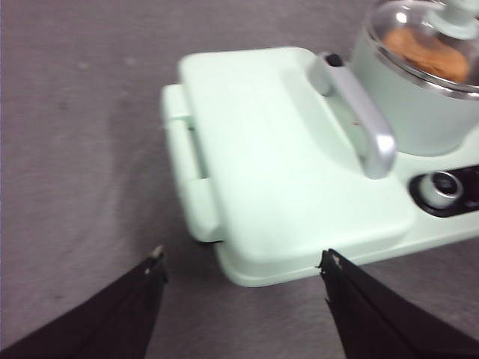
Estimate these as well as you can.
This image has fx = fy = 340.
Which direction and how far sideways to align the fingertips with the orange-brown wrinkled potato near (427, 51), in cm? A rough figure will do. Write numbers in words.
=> Right nineteen centimetres
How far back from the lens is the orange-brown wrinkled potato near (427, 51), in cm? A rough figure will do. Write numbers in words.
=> Thirty-six centimetres
